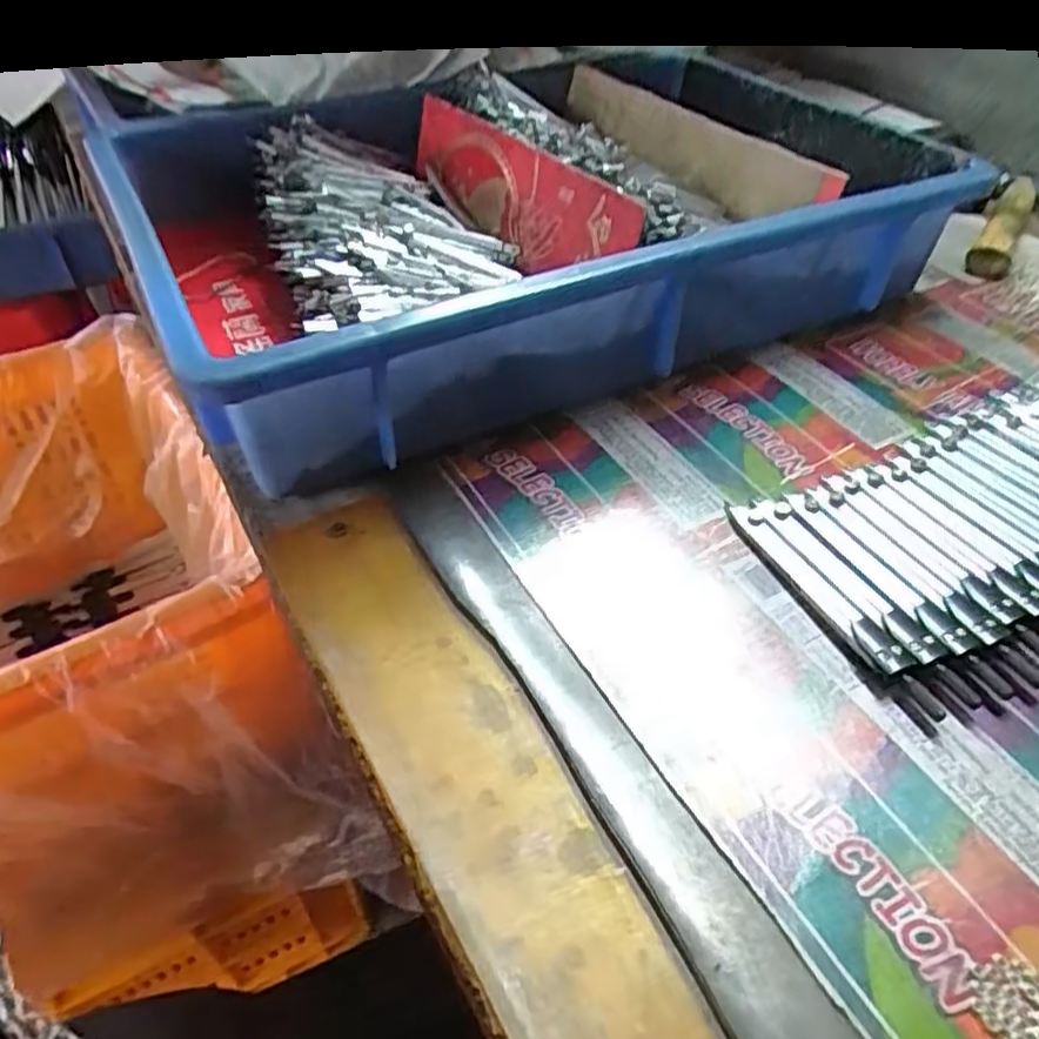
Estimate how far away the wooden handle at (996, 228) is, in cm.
50.8
